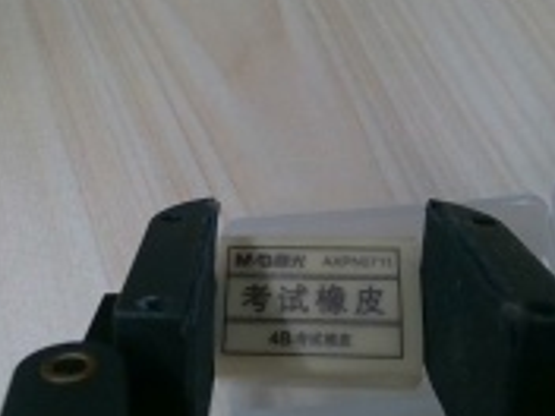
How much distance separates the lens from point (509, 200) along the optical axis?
0.175 meters

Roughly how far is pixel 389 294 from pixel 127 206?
0.095 metres

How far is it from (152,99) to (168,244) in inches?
4.45

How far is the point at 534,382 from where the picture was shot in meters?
0.072

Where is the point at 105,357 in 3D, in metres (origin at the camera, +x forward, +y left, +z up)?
(0.068, 0.017, -0.015)

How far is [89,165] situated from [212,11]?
0.061 metres

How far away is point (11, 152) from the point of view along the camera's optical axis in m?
0.186

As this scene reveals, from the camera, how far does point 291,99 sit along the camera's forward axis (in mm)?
190

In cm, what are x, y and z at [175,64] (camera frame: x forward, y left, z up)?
(19.7, 3.0, 4.1)

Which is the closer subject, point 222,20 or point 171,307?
point 171,307

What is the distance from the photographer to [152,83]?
0.194 m

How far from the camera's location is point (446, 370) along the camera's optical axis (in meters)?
0.089

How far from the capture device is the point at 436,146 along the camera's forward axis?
182 millimetres

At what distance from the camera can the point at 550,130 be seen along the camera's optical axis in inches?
7.19

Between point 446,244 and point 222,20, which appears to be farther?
point 222,20

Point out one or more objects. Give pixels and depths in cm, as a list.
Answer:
- labelled eraser [310, 310]: 10.1 cm

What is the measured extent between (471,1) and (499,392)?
0.155 metres

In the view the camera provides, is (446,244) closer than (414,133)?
Yes
